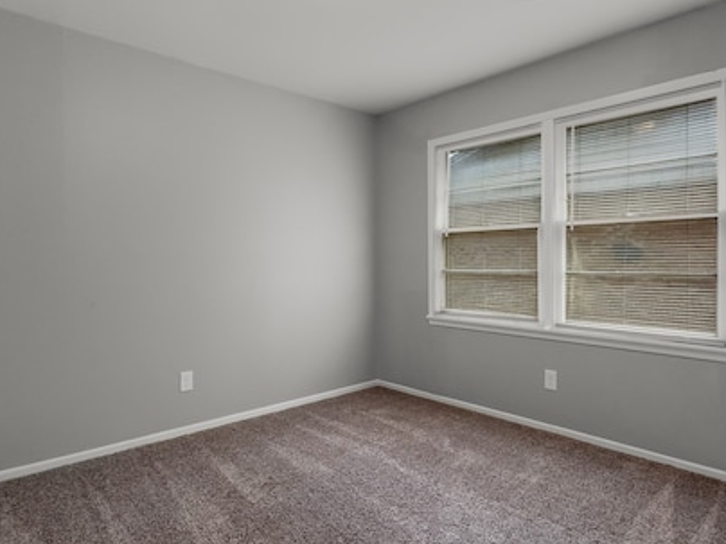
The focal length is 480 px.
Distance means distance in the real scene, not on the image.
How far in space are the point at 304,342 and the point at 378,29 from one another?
2379 mm

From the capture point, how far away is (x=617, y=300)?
302cm

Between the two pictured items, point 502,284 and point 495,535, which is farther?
point 502,284

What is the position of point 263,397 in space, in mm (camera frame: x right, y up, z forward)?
(-760, -963, 3741)

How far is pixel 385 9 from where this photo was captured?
103 inches

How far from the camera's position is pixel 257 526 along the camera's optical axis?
216cm

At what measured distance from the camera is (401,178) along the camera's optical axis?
4.26 m

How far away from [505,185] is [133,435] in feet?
10.1

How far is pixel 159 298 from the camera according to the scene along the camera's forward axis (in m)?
3.21

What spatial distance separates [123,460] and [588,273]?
3.11 metres

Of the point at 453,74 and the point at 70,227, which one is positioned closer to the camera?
the point at 70,227

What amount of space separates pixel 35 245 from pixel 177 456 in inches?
57.4

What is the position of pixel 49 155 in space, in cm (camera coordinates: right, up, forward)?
(-177, 66, 278)

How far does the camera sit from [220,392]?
3.50 m

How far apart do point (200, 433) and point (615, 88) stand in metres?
3.47

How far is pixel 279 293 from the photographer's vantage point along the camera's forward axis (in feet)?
12.5

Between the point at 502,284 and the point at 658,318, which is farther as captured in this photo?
the point at 502,284

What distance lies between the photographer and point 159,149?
126 inches

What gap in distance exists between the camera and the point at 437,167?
13.1 ft

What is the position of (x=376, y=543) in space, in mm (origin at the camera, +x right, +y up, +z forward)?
(59, -1126, 2016)

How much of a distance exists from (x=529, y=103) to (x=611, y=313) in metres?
1.53

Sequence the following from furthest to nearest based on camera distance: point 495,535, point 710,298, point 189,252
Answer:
point 189,252
point 710,298
point 495,535

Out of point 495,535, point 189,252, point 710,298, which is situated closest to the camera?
point 495,535
